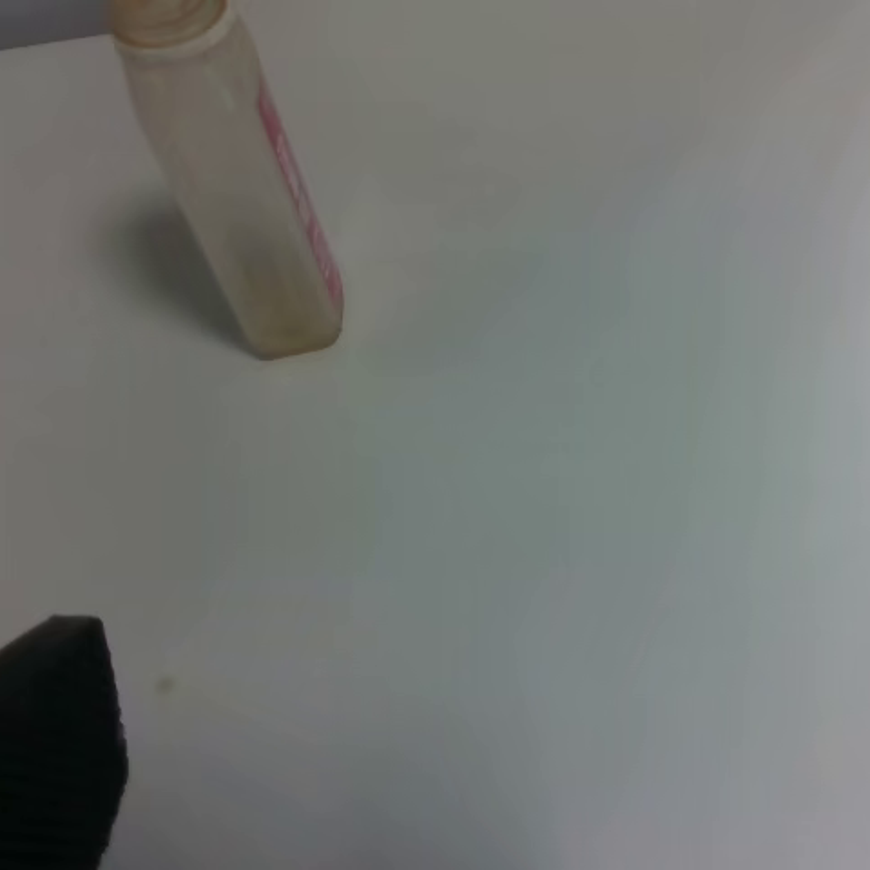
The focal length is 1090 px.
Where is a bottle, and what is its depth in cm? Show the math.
Pixel: (200, 95)
Opposite edges: (173, 190), (288, 147)
Apparent span = sqrt((288 - 173)**2 + (190 - 147)**2) = 123 px
Real span ~ 4.1 cm
Depth = focal length * real span / apparent span = 1090 * 4.1 / 123 = 36.3 cm
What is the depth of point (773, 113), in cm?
50.3
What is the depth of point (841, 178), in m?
0.47
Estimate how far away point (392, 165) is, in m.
0.50
